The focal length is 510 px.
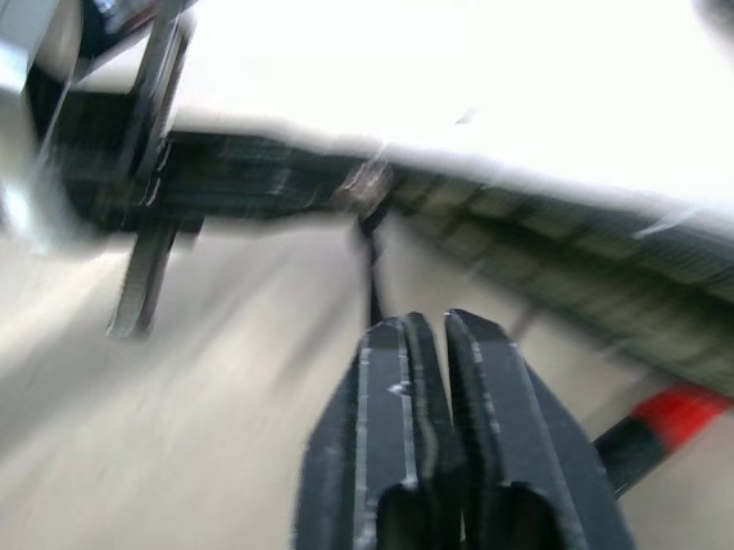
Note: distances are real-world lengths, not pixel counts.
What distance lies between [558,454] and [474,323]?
2.7 cm

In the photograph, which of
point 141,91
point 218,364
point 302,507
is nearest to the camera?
point 302,507

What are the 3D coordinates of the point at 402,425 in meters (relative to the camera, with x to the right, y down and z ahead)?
(0.004, 0.019, 0.064)

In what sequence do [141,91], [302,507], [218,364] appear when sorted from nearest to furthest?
[302,507] < [141,91] < [218,364]

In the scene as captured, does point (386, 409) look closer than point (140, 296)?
Yes

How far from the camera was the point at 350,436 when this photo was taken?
63mm

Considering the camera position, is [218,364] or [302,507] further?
[218,364]

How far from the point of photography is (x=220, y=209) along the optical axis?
0.172 meters

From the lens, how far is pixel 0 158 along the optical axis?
0.134m

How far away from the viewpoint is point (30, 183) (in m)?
0.146

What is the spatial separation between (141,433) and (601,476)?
0.219 metres

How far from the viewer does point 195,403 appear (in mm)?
228

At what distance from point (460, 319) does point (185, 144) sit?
0.422 feet

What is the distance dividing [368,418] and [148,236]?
0.141 metres

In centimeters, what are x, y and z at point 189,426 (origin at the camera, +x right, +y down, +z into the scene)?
(-7.8, 6.6, 22.2)

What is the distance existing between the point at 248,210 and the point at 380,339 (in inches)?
4.15

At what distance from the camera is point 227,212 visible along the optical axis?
0.172 m

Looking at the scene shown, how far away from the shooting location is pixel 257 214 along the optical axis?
172mm

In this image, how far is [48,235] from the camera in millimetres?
165

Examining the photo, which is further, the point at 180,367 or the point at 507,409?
the point at 180,367

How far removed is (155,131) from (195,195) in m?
0.026

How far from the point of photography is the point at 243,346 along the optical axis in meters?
0.236

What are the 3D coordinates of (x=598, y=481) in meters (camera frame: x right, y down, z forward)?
(0.028, 0.025, 0.060)
